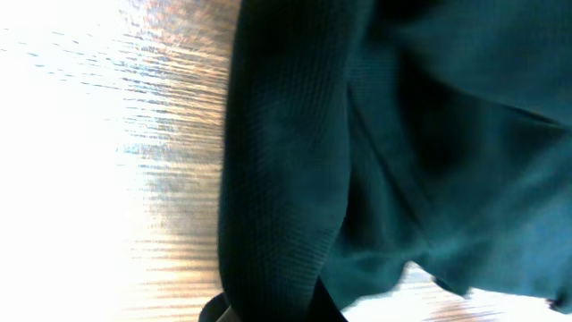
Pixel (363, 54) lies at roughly 3.3 in from the camera.
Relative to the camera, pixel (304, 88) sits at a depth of 3.0 in.
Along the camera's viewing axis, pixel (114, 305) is 5.0 in out.
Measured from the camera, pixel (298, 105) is 3.1 in away.
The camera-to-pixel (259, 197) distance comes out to 3.1 in.
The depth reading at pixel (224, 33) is 2.8 in.
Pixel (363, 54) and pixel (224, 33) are 1.5 in apart.
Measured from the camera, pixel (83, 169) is 3.3 in away.
